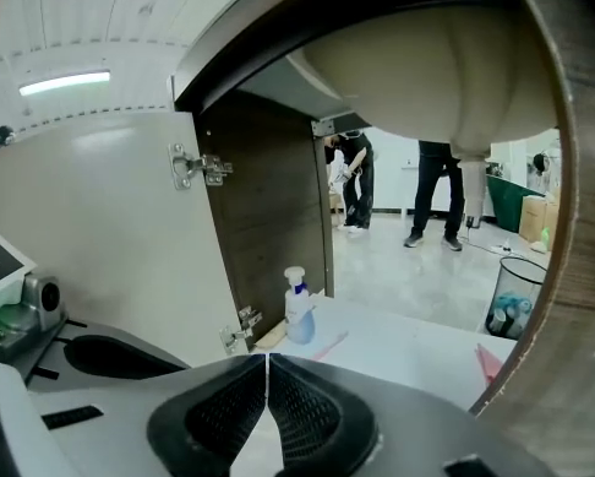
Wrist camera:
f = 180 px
Depth estimate for the spray bottle, please. Roughly is fine.
=> 34 centimeters.
Figure out whether point [361, 108] or point [279, 256] is nearer the camera.
=> Point [361, 108].
Distance, point [162, 343] to point [164, 415]? Roughly is fine.
=> 23 centimeters.
